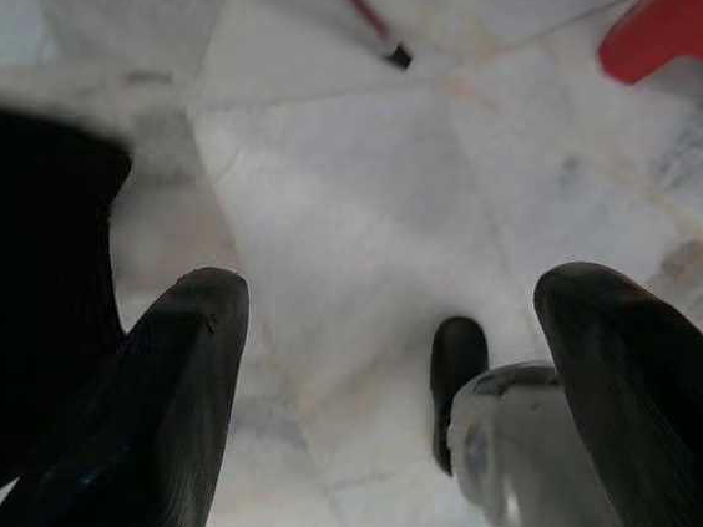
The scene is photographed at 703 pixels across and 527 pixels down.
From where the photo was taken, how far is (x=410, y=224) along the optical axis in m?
0.639

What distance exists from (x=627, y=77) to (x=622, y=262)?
0.736ft

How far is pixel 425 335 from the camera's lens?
633 mm

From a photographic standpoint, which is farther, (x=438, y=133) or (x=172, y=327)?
(x=438, y=133)

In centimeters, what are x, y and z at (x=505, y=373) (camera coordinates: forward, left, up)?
(34.5, -10.5, -7.5)

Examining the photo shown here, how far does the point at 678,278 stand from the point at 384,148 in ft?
1.288

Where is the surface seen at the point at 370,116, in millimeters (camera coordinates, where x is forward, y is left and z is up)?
(649, -26, 188)

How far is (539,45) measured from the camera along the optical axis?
0.632m

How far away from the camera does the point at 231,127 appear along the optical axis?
2.186 ft

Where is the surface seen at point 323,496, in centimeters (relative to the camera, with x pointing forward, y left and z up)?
(63.8, 3.4, -29.0)

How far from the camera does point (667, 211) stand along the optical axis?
2.007 feet

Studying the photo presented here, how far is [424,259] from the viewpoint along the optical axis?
0.636 m

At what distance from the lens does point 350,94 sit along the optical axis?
0.652 metres

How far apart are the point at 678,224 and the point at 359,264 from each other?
0.393m

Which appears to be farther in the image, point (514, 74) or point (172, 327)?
point (514, 74)

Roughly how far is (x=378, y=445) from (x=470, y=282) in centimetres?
23.2

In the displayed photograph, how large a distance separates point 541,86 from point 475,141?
4.24 inches

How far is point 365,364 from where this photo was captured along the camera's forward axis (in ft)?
2.095

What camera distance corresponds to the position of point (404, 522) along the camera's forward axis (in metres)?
0.626

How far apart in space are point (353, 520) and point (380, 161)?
1.471 feet

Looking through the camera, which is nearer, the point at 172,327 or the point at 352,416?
the point at 172,327
